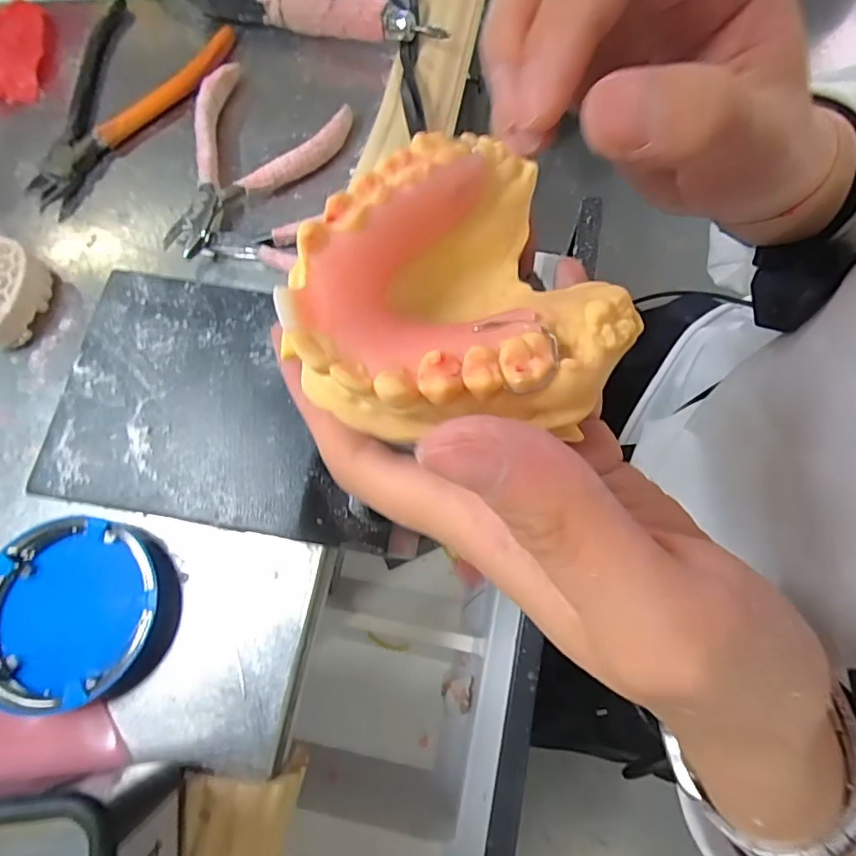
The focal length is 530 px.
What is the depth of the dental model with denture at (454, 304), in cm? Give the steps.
Endpoints: (276, 311), (637, 311)
True size ≈ 7.9 cm
Size in pixels = 637 − 276 = 361 px
Depth = focal length × true size / size in pixels = 530 × 7.9 / 361 = 11.6 cm
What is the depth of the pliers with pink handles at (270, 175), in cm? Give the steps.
Endpoints: (236, 63), (167, 248)
True size ≈ 11.2 cm
Size in pixels = √((236 − 167)² + (248 − 63)²) = 197 px
Depth = focal length × true size / size in pixels = 530 × 11.2 / 197 = 30.1 cm
